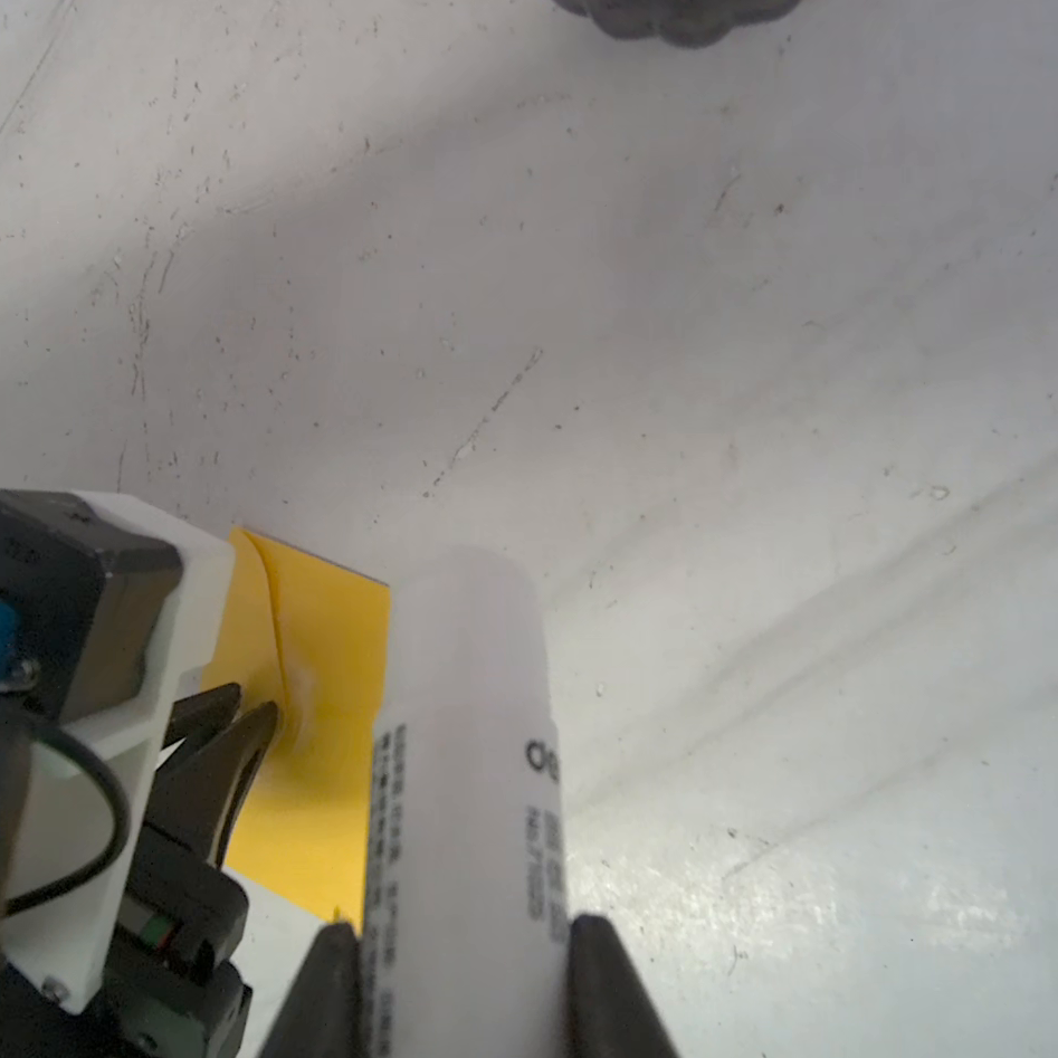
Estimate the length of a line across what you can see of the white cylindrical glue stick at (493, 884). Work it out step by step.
Actual size: about 2.2 cm
Opposite edges: (367, 884), (564, 884)
Apparent size = 564 - 367 = 197 px
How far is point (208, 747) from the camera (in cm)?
21.1
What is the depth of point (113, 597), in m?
0.128
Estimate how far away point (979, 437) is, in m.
0.181
